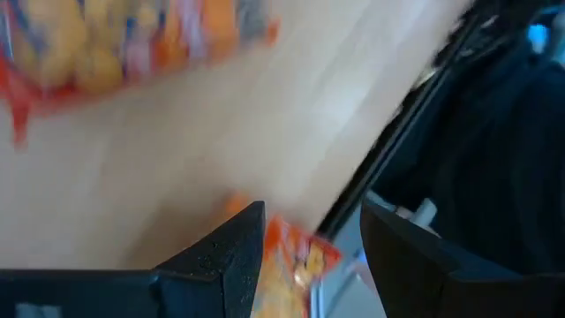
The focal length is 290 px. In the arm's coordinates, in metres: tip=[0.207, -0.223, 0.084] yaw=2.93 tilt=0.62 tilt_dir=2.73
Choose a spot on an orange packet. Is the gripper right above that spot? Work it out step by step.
Orange packet: at (296, 260)
Spot straight below the gripper: (219, 141)
Offset right in the picture ≈ 0.032 m
Offset up in the picture ≈ -0.086 m
Picture right, in the arm's axes = (cos(yaw), sin(yaw)) = (cos(2.93), sin(2.93)) = (-0.978, 0.210)
Picture up, in the arm's axes = (-sin(yaw), cos(yaw)) = (-0.210, -0.978)
Move = offset right × picture right + offset up × picture up = 0.032 × (-0.978, 0.210) + (-0.086) × (-0.210, -0.978) = (-0.013, 0.091) m
Goal = tip + move = (0.207, -0.223) + (-0.013, 0.091) = (0.194, -0.132) m
Length of the move = √((-0.013)² + 0.091²) = 0.092 m
Lined up (within 0.02 m)? 0.092 ≥ 0.02, so no
